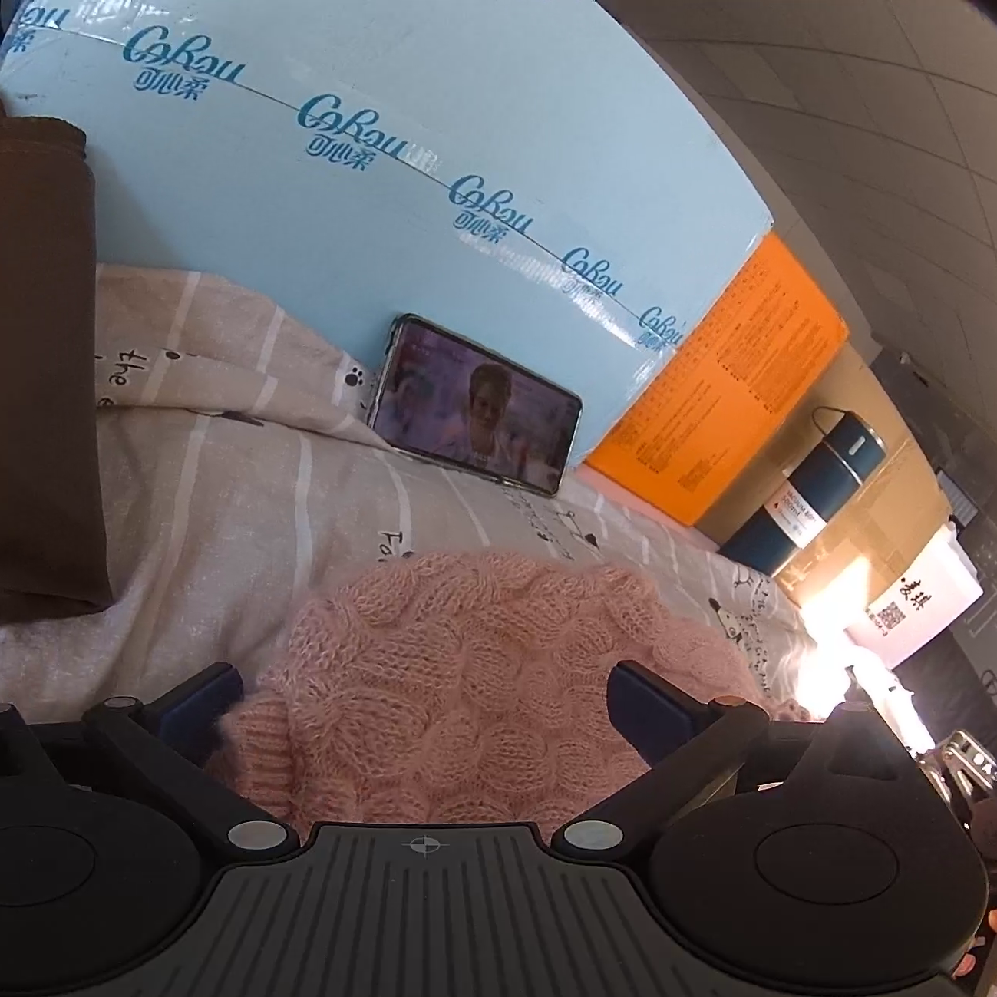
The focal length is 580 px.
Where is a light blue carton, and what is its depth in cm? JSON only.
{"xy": [500, 171], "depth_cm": 24.2}
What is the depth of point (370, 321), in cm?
27.9
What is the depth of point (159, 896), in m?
0.05
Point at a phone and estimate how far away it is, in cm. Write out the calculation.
Location: (453, 403)
Edges: (457, 467), (492, 351)
Apparent size = sqrt((492 - 457)**2 + (467 - 351)**2) = 121 px
Real size ~ 7.1 cm
Depth = focal length * real size / apparent size = 580 * 7.1 / 121 = 34.0 cm
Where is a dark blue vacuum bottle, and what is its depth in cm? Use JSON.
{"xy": [849, 452], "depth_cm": 42.9}
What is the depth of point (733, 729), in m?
0.08
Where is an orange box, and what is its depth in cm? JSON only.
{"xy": [772, 331], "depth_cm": 42.2}
